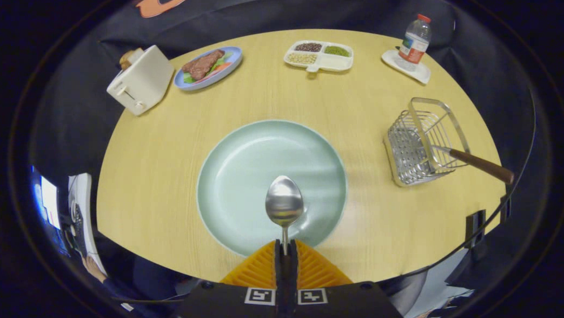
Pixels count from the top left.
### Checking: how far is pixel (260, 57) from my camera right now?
395 millimetres.

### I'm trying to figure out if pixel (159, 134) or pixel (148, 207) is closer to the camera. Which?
Pixel (148, 207).

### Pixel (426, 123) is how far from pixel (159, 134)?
572 millimetres.

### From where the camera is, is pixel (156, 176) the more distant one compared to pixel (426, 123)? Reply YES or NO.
YES.

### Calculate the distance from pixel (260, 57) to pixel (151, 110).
358 millimetres.

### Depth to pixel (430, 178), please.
161 millimetres.

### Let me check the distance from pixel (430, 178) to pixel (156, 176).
469 millimetres.

